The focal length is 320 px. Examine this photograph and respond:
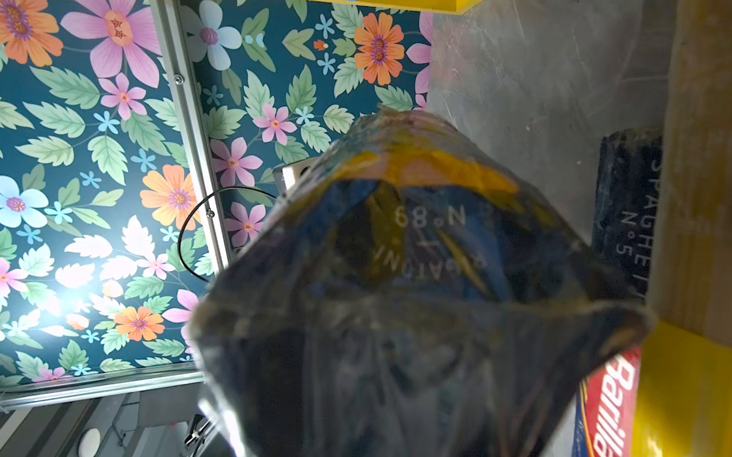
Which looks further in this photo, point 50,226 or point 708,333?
point 50,226

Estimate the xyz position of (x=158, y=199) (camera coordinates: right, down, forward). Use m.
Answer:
(-0.377, -0.049, 0.659)

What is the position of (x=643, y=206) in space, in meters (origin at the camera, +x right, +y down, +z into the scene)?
(0.132, -0.010, 0.138)

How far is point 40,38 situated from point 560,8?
68.5cm

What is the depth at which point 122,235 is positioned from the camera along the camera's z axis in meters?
0.68

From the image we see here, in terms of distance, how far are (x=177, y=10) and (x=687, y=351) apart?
652 mm

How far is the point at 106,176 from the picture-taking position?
63.0cm

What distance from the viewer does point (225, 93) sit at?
595mm

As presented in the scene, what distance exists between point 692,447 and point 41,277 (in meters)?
0.92

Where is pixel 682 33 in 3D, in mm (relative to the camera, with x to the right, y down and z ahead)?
(116, -67, 105)

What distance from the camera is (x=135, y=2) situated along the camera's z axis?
532mm

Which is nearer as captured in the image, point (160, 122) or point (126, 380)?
point (160, 122)

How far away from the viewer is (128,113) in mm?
594

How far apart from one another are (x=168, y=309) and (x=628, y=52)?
33.87 inches

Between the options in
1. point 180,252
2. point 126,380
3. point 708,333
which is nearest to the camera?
point 708,333

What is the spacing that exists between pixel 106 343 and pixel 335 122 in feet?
2.18

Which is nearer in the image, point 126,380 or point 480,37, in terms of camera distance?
point 480,37

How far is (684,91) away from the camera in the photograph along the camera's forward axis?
0.10 m

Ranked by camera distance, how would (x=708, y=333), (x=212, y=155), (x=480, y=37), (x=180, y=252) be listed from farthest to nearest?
(x=180, y=252)
(x=212, y=155)
(x=480, y=37)
(x=708, y=333)

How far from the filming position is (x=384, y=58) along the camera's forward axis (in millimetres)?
599

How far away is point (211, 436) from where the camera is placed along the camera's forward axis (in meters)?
0.41

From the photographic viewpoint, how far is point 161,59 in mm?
566

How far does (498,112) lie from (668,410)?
27.8 cm
